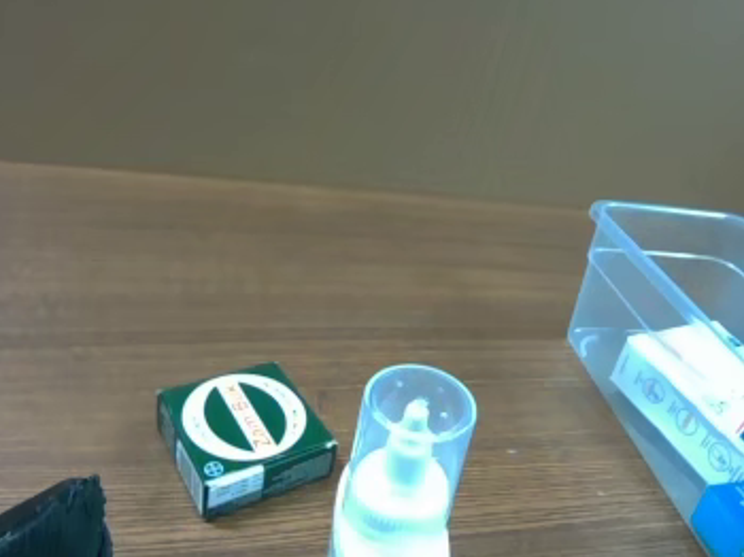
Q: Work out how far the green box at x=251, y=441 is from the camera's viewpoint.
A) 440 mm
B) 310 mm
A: B
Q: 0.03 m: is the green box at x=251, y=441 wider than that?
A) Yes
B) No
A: A
